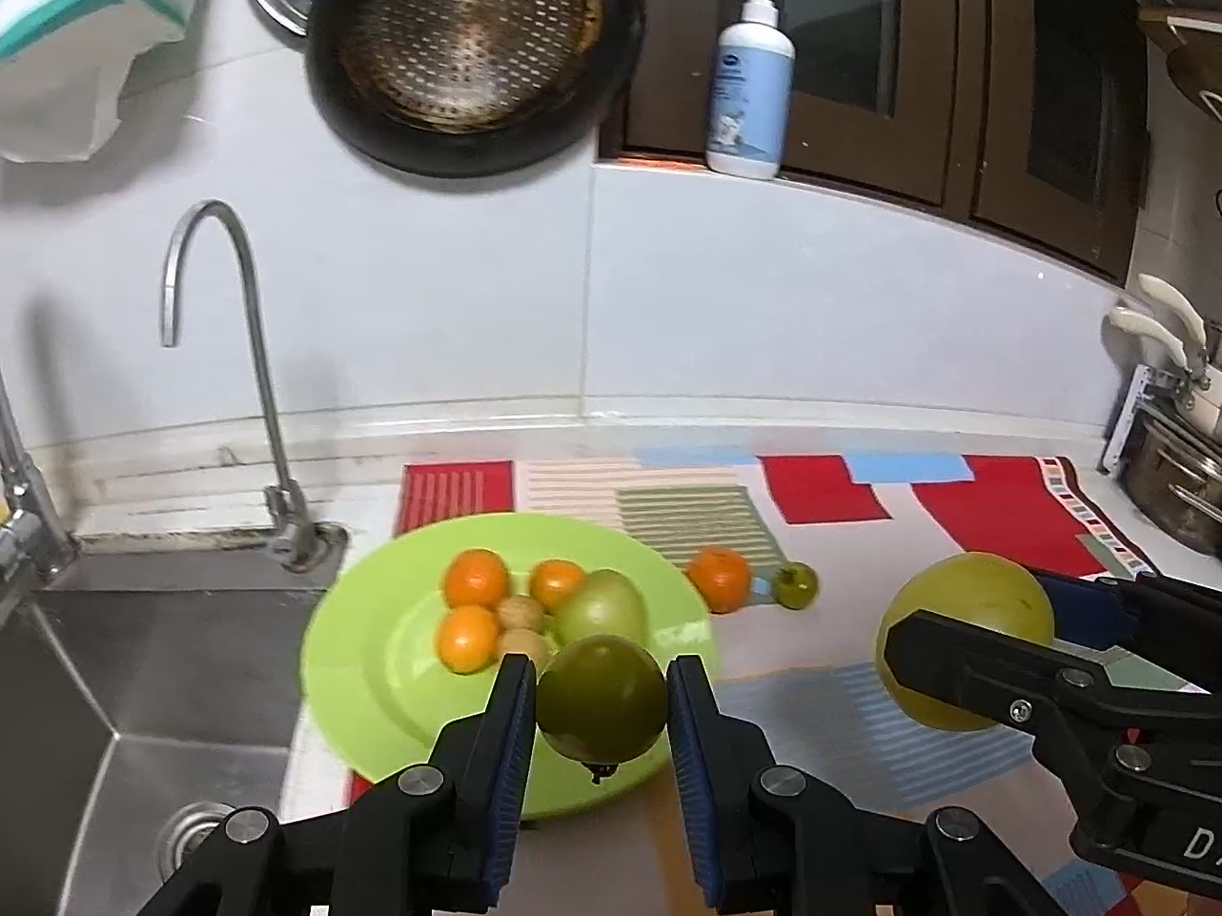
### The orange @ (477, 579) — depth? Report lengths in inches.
12.2in.

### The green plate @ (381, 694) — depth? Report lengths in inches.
10.6in.

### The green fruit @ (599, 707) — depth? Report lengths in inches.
4.4in.

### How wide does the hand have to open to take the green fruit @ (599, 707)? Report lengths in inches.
1.0in.

